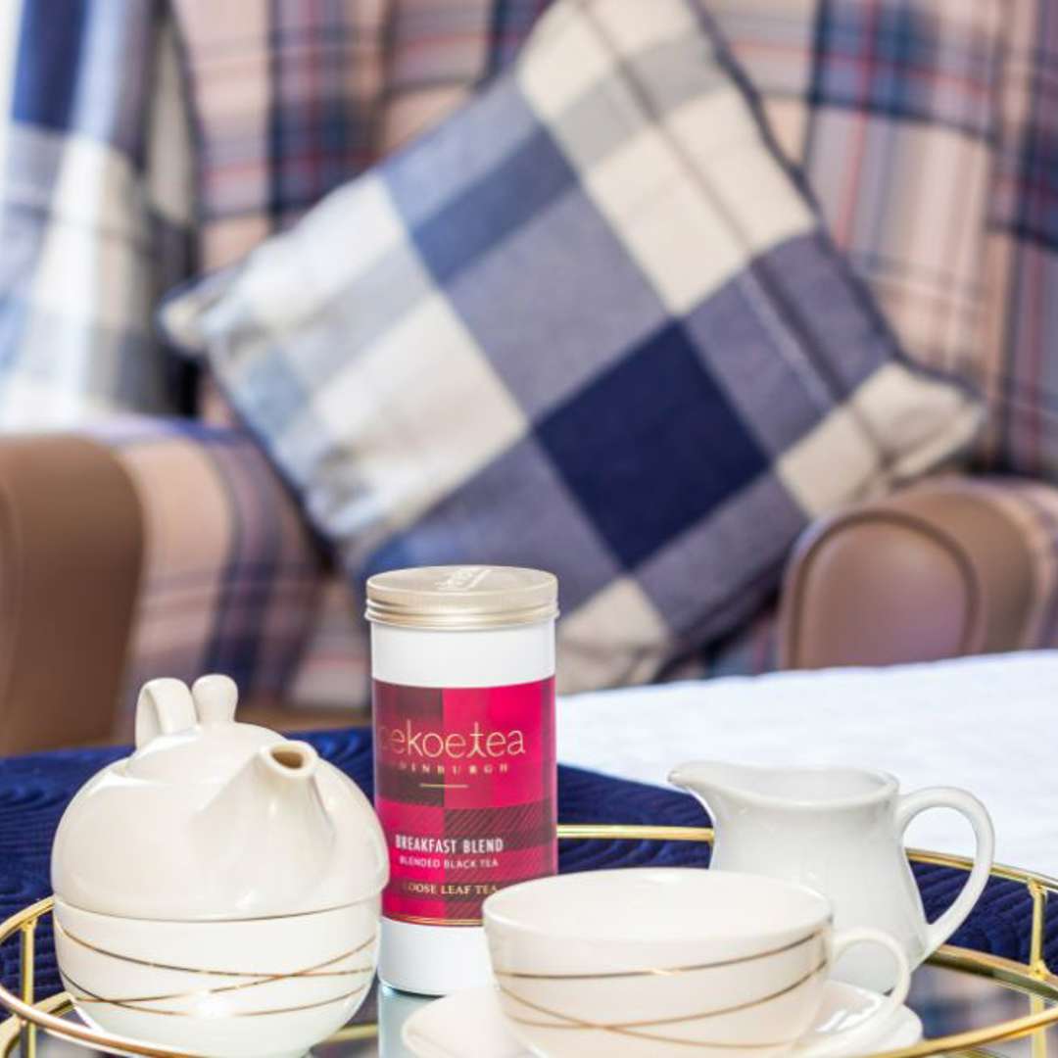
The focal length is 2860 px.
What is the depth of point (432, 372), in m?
2.552
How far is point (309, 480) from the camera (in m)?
2.596
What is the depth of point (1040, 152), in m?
2.761
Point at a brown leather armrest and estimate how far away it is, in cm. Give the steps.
Pixel: (908, 581)
Endpoints: (781, 612), (1029, 552)
Apparent span = sqrt((1029 - 781)^2 + (612 - 552)^2) = 255 px
True span: about 20.1 cm
Distance from the camera = focal length * true span / apparent span = 2860 * 20.1 / 255 = 225.4 cm
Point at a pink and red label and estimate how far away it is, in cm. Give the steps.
Pixel: (463, 795)
Endpoints: (445, 925), (478, 688)
Apparent span = sqrt((478 - 445)^2 + (925 - 688)^2) = 239 px
True span: about 9.5 cm
Distance from the camera = focal length * true span / apparent span = 2860 * 9.5 / 239 = 113.7 cm
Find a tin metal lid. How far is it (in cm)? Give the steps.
Pixel: (461, 598)
Endpoints: (368, 600), (556, 596)
Apparent span = sqrt((556 - 368)^2 + (600 - 596)^2) = 188 px
True span: about 7.5 cm
Distance from the camera = focal length * true span / apparent span = 2860 * 7.5 / 188 = 114.1 cm
